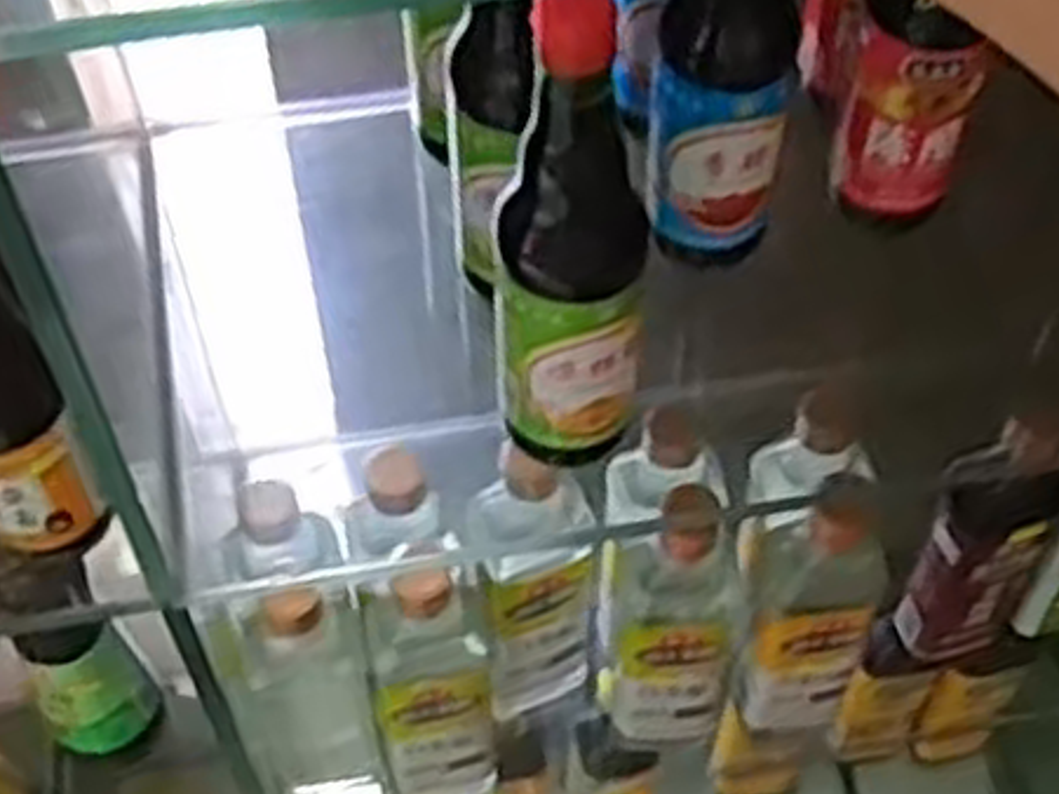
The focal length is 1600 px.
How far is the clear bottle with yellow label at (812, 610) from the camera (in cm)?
89.5
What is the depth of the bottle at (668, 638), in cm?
89.4
